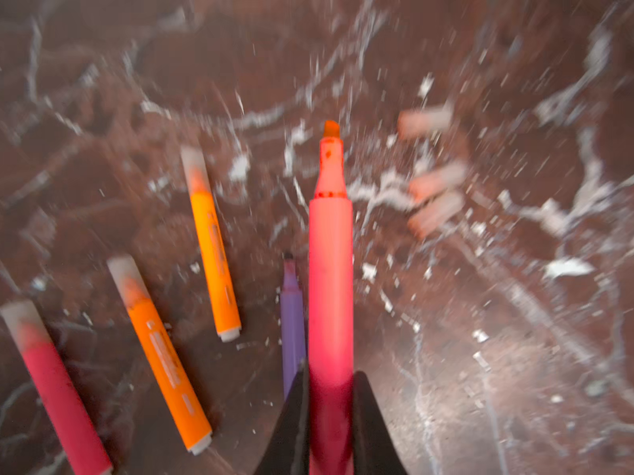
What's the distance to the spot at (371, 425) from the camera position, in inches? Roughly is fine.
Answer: 3 in
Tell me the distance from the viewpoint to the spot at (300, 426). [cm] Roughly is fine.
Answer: 7 cm
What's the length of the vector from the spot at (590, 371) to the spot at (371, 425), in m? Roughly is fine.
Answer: 0.19 m
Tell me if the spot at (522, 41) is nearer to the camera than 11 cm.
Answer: no
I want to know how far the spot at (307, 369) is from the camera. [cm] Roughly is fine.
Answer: 9 cm
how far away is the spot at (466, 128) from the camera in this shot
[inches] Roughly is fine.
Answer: 8 in
